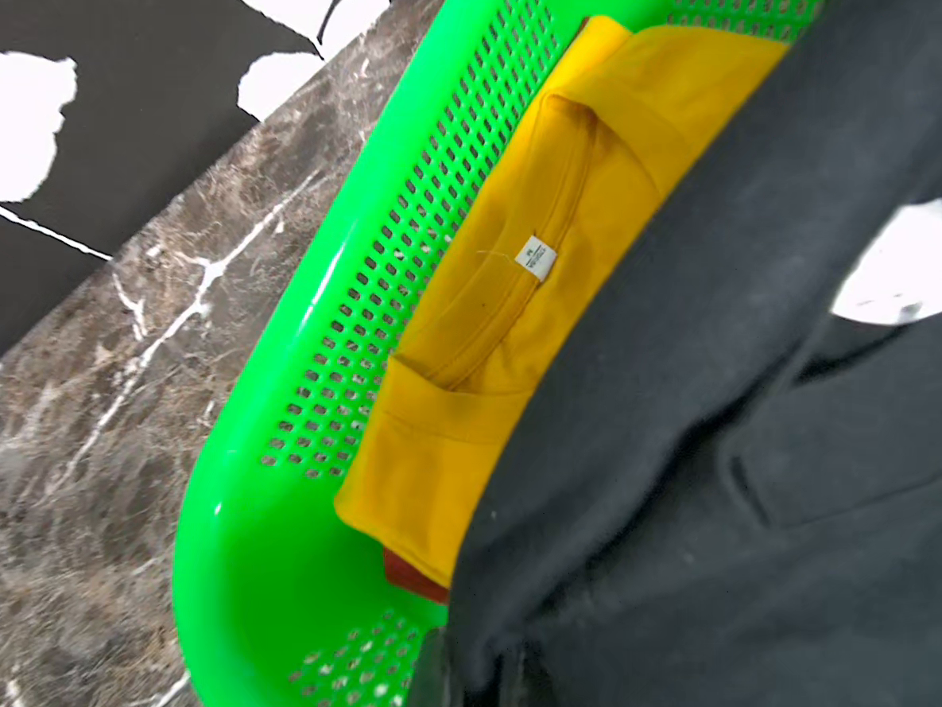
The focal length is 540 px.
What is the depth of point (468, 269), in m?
0.254
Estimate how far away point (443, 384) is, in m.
0.236
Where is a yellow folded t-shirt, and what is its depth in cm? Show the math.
Pixel: (459, 433)
Endpoints: (372, 536), (689, 27)
Apparent span = sqrt((689 - 372)^2 + (536 - 27)^2) = 600 px
Actual span ≈ 25.7 cm
Depth = focal length * actual span / apparent span = 540 * 25.7 / 600 = 23.1 cm
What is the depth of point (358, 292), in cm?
22.3
